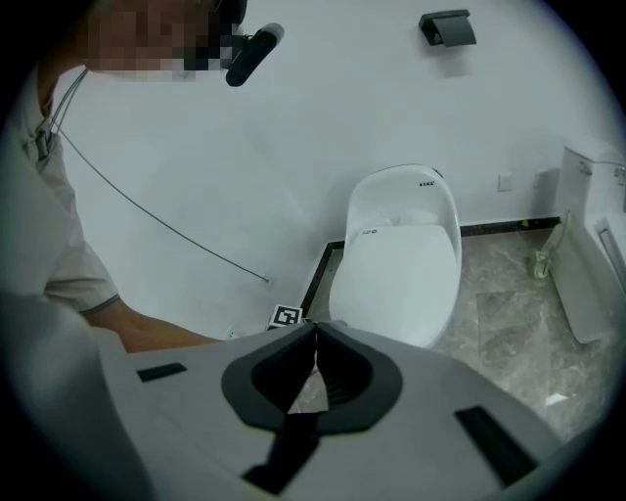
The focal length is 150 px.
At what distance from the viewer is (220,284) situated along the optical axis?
2.006ft

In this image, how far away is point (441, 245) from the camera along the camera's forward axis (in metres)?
0.357

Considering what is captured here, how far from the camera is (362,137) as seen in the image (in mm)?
576

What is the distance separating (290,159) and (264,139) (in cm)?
20.0

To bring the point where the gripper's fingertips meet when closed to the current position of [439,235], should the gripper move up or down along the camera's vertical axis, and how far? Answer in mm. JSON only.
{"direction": "up", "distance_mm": 105}

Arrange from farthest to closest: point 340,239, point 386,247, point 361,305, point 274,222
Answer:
1. point 340,239
2. point 274,222
3. point 386,247
4. point 361,305

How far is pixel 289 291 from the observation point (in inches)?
36.66

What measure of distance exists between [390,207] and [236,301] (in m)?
0.805

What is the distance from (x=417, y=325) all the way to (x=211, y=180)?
0.958 metres

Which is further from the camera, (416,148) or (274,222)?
(274,222)

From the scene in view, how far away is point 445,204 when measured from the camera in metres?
0.361

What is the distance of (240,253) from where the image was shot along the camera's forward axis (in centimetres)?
70.0

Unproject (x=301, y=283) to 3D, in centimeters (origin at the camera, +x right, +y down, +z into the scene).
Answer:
(-9.4, 22.1, 102.6)

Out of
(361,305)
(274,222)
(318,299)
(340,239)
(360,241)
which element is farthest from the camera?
(340,239)

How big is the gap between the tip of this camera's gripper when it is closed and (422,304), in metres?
0.349

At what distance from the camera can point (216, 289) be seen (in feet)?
1.948

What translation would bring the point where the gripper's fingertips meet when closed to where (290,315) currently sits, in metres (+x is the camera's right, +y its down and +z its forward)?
(-0.049, 0.090, 0.208)

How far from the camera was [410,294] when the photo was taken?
34.3 cm

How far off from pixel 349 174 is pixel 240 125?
742 millimetres

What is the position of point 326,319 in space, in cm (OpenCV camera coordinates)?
(7.2, 43.6, 90.6)

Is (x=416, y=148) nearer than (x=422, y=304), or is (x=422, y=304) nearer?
(x=422, y=304)

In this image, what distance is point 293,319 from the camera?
307mm

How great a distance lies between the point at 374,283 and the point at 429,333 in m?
0.203

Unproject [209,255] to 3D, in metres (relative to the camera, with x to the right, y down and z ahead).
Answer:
(-0.474, 0.017, 0.584)

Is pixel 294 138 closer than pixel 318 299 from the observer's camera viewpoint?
Yes

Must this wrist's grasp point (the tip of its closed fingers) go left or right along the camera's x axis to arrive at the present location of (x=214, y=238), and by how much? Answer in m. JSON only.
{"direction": "left", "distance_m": 0.457}

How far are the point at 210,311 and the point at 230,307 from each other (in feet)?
0.314
